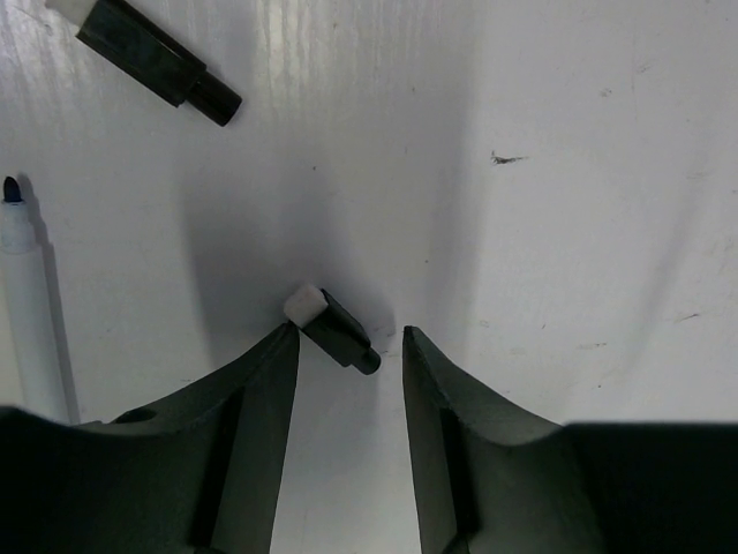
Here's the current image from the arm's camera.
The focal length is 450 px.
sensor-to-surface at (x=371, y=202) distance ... 140 millimetres
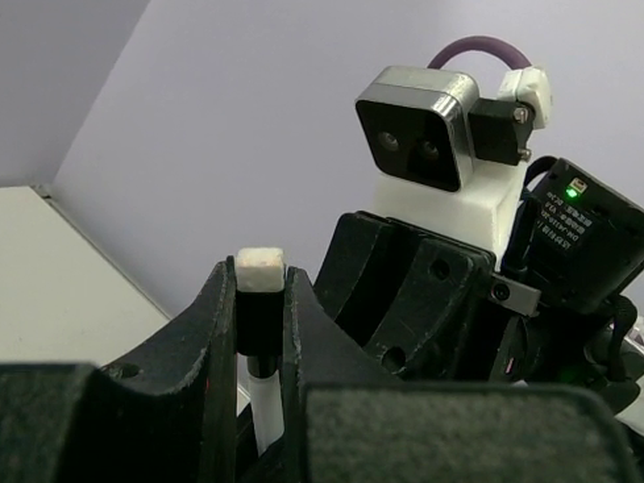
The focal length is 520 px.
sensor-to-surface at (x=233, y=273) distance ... 133 millimetres
